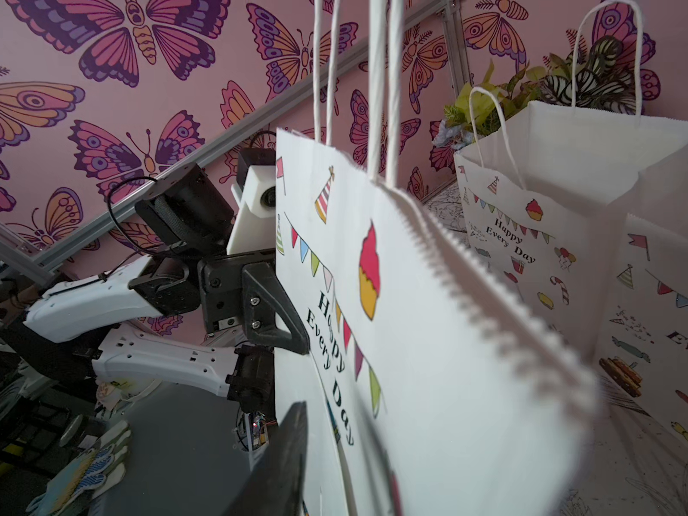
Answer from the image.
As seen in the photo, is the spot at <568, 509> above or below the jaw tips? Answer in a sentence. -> The spot at <568, 509> appears below the jaw tips in the photo.
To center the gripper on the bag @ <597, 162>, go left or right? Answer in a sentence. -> The bag @ <597, 162> is positioned to the gripper's right.
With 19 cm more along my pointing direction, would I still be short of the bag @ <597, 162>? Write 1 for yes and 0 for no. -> 1
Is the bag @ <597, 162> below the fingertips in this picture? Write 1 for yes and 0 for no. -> 0.
